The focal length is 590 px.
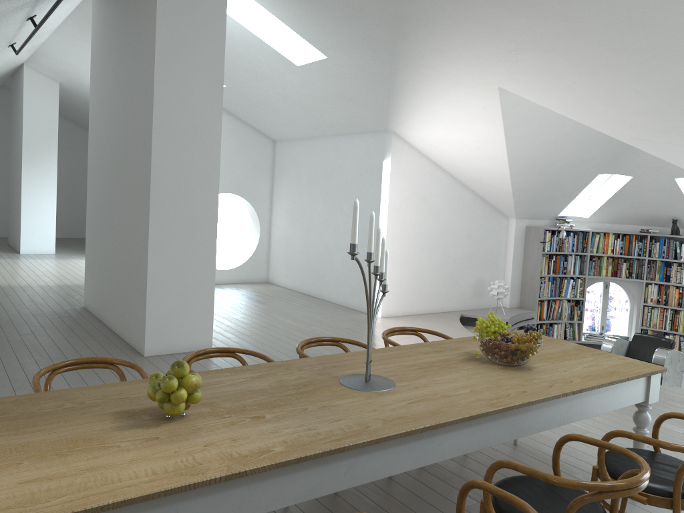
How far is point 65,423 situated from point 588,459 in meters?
3.36

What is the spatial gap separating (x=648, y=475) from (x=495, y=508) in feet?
1.93

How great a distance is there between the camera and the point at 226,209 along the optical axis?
704 inches

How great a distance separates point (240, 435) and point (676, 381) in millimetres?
7471

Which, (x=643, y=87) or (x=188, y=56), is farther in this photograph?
(x=188, y=56)

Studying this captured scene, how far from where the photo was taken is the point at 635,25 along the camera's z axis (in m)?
4.37

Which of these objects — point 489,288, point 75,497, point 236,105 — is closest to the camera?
point 75,497

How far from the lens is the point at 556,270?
9.84 meters

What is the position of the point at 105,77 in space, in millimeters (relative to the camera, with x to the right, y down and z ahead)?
(-2838, -1929, 7097)

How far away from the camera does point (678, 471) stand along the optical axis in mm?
2515

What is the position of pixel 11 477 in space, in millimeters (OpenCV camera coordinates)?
(-965, 695, 1726)

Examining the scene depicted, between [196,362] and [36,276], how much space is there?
595 cm

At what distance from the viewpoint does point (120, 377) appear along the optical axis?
3.16 meters

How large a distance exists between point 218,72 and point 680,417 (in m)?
4.93

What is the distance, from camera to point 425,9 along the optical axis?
17.1 feet

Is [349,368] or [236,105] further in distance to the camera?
[236,105]

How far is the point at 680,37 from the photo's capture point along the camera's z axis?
4.30 meters

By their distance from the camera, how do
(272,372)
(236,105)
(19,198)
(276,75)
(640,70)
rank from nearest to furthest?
(272,372) < (640,70) < (276,75) < (236,105) < (19,198)

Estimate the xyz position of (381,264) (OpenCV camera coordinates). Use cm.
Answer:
(19, 13, 294)

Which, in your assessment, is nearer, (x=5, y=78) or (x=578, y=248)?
(x=578, y=248)

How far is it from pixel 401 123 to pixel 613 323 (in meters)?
21.8

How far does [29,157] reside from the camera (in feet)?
42.6

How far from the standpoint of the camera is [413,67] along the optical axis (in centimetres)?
627
